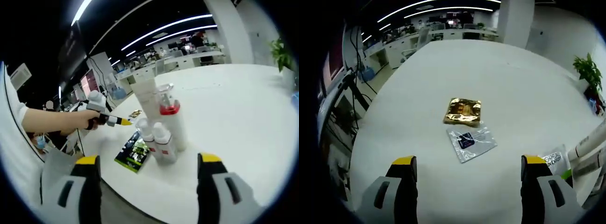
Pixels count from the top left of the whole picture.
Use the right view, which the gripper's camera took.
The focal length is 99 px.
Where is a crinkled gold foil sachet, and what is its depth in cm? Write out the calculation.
Position in the image: (463, 112)
Endpoints: (447, 110), (480, 114)
Apparent span = √((480 - 447)² + (114 - 110)²) = 33 px
Physical span ≈ 6.4 cm
Distance = focal length × physical span / apparent span = 99 × 6.4 / 33 = 19.2 cm
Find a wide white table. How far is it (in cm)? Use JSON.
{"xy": [503, 84], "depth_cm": 25.1}
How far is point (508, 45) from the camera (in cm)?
65.5
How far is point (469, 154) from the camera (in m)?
0.138
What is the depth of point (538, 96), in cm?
23.3
